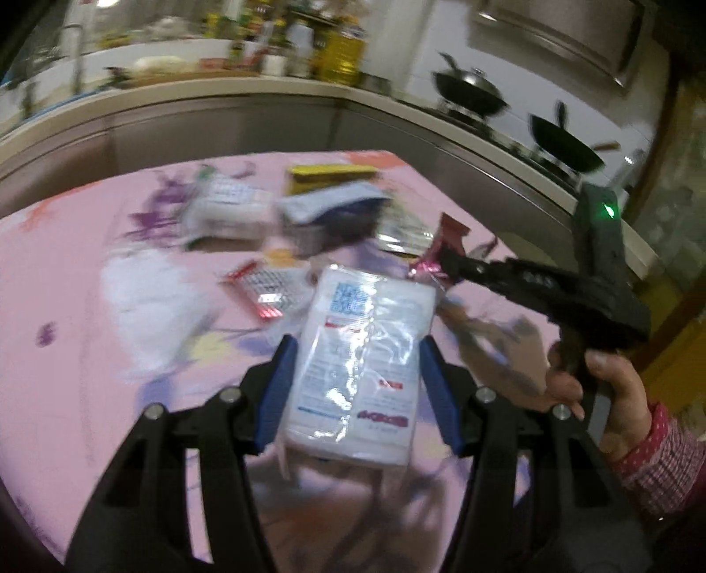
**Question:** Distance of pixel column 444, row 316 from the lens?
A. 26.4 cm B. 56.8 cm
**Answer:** A.

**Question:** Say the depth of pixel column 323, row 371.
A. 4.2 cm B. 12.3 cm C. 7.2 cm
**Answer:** B.

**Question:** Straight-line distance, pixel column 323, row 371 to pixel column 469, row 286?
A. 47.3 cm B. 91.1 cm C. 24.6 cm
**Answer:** C.

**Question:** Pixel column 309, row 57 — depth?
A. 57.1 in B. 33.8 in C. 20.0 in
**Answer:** B.

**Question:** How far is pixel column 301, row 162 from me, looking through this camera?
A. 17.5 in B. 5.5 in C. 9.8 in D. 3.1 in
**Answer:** A.

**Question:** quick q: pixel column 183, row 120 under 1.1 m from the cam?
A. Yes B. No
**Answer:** A.

